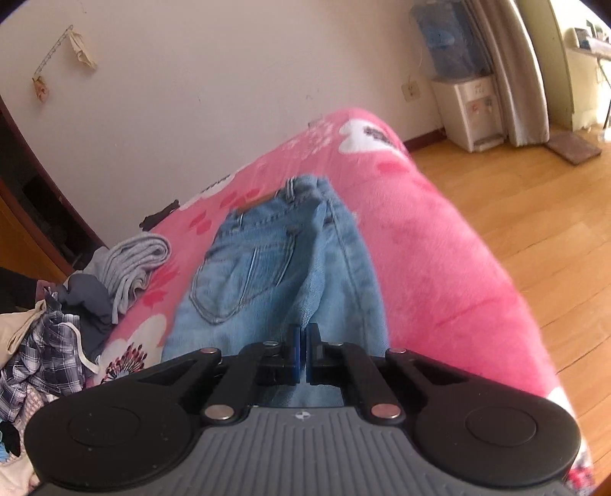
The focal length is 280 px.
Is the spot at (516, 311) nearer the camera than the spot at (129, 202), or is it the reverse?
The spot at (516, 311).

Is the spot at (162, 109) nearer the camera than the spot at (533, 370), or is it the reverse?
The spot at (533, 370).

Is the spot at (156, 325) nearer the camera than the spot at (207, 74), or is it the reverse?
The spot at (156, 325).

Depth estimate for the spot at (377, 105), please. (in cm)
123.8 cm.

